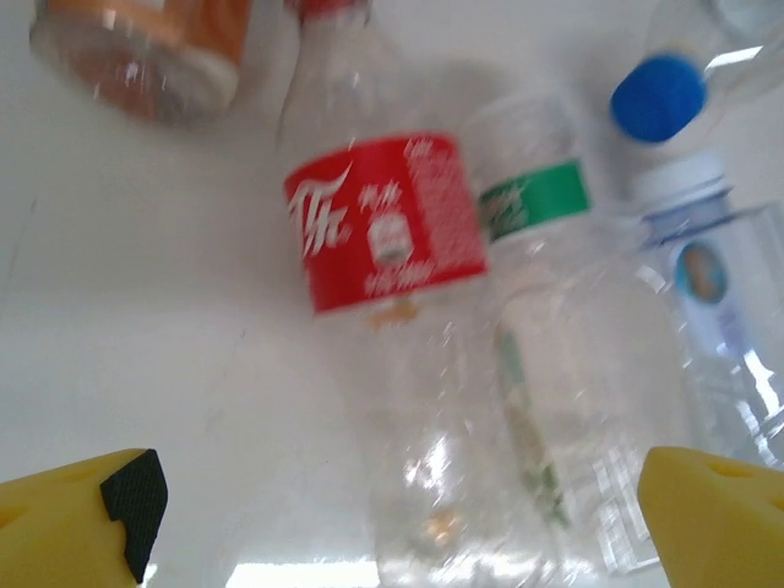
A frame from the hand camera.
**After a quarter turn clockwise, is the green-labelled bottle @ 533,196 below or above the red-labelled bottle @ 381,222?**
below

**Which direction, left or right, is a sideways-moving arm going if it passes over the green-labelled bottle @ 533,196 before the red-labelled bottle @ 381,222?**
left

